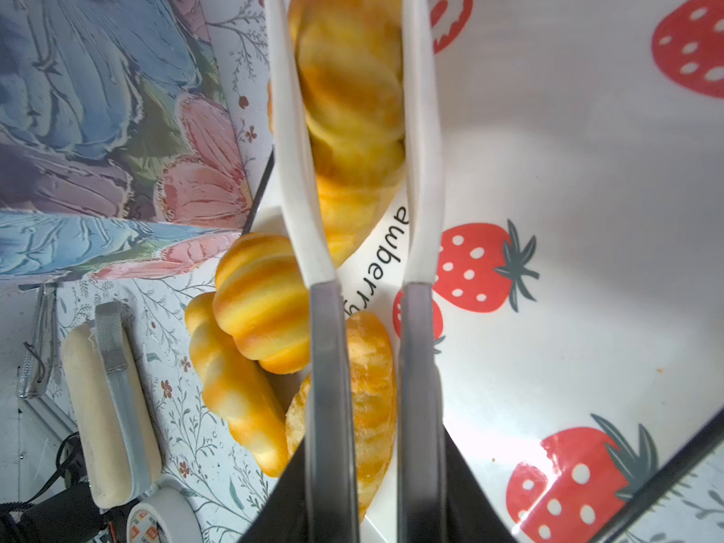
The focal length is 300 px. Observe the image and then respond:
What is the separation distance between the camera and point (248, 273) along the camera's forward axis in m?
0.180

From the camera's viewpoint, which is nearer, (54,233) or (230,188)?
(54,233)

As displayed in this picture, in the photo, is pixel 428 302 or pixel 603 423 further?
pixel 603 423

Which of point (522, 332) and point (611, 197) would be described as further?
point (522, 332)

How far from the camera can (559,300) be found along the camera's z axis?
0.145 metres

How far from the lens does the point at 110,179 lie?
16.7 centimetres

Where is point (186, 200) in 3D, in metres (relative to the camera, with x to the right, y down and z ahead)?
(-0.112, -0.043, 0.200)

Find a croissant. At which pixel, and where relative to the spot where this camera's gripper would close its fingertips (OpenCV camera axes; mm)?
[351,94], offset (-8, -103, 3)

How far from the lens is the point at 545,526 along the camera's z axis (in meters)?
0.152

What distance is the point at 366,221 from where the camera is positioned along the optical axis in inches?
5.01

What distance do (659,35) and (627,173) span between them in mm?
54

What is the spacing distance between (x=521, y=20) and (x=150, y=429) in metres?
0.449

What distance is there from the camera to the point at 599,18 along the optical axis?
0.129 meters

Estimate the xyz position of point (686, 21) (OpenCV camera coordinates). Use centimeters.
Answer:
(13.4, -9.6, 11.5)

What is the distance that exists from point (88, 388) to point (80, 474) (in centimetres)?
17.0

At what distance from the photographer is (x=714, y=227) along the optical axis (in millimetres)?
116

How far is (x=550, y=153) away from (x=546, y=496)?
0.535 ft

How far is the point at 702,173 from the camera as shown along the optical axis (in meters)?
0.116
